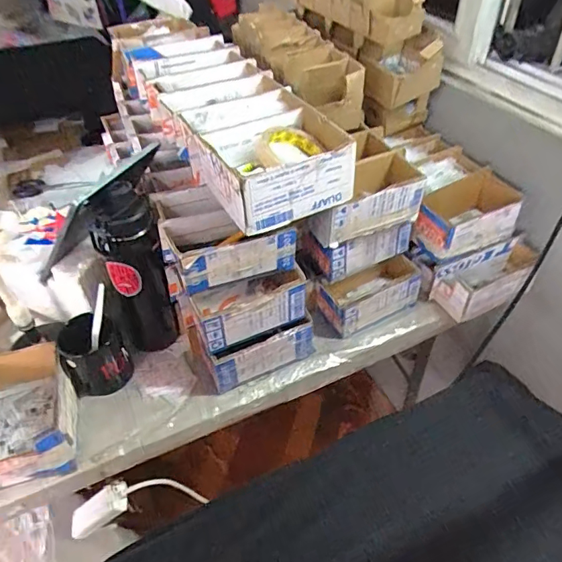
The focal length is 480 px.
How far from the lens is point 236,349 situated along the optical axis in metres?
0.656

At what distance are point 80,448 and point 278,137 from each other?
485mm

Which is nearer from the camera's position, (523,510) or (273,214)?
(523,510)

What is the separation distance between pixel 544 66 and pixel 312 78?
0.423m

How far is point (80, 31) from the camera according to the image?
2055 millimetres

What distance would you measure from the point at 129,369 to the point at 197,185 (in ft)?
0.969

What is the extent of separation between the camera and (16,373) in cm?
68.9

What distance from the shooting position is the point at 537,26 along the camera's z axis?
797mm

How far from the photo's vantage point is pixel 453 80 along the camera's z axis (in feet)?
2.841

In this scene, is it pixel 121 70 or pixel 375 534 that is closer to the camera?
pixel 375 534

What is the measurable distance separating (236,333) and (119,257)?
0.611 feet

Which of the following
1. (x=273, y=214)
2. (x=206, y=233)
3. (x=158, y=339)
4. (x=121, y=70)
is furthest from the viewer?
(x=121, y=70)

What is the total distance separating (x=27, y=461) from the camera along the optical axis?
596mm

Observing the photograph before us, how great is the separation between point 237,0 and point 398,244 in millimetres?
1268

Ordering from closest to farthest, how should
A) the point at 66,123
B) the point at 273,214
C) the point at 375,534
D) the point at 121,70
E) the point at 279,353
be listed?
the point at 375,534 < the point at 273,214 < the point at 279,353 < the point at 121,70 < the point at 66,123

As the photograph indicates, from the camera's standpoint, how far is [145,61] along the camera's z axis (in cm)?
79.3

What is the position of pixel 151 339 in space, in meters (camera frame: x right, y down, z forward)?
(-0.214, 0.096, 0.789)

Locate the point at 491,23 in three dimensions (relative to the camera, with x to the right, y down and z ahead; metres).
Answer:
(0.352, -0.429, 0.797)

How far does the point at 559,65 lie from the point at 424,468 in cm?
73.4

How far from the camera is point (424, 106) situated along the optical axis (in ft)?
2.935

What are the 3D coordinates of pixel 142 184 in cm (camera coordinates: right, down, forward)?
(-20.4, -14.2, 70.3)

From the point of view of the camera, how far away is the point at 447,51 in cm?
83.6

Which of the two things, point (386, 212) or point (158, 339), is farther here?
point (158, 339)
